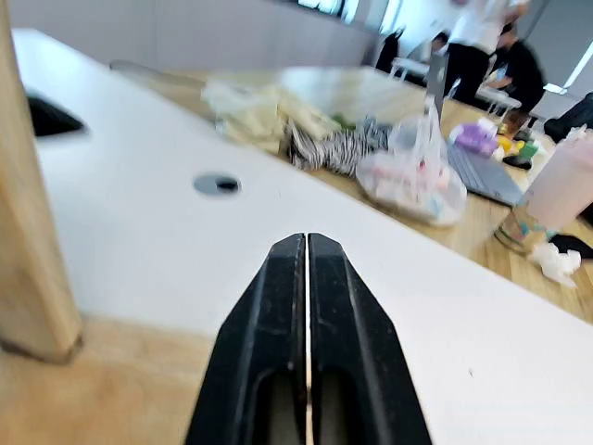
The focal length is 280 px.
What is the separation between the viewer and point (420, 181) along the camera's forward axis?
1.387ft

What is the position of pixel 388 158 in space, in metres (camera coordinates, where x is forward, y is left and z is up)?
(0.445, -0.136, 0.115)

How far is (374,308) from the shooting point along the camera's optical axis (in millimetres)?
64

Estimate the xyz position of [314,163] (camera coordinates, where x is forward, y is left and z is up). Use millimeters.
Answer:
(476, -20, 116)

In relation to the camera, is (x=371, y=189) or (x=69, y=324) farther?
(x=371, y=189)

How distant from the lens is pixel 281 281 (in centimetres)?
6.8

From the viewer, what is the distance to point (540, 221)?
1.332 ft

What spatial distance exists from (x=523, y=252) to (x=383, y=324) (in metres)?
0.50

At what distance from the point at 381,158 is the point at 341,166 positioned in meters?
0.07

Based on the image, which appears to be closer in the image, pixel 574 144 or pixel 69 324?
pixel 69 324

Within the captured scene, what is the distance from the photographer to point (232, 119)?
444 mm

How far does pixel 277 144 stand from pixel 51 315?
380mm

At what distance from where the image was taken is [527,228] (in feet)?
1.38

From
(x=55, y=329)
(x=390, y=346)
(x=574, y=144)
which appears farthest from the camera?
(x=574, y=144)

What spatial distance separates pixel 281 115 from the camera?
1.550ft

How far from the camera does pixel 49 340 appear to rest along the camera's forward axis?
0.16 meters

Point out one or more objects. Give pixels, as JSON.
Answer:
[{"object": "leg", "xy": [28, 233]}, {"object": "board", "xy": [110, 370]}]

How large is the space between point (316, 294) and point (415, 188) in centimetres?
40.0
